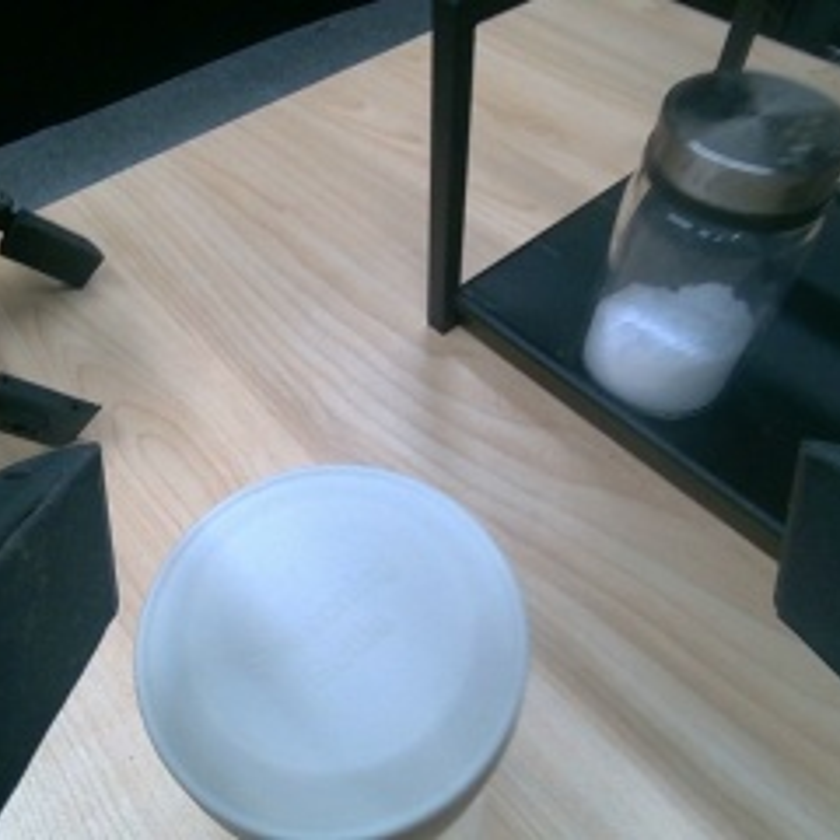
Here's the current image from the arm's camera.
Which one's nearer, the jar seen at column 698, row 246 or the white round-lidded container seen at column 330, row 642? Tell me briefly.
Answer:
The white round-lidded container.
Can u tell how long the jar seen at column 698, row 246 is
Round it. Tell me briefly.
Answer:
Best guess, 11 cm.
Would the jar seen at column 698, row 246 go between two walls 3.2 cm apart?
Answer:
Nope
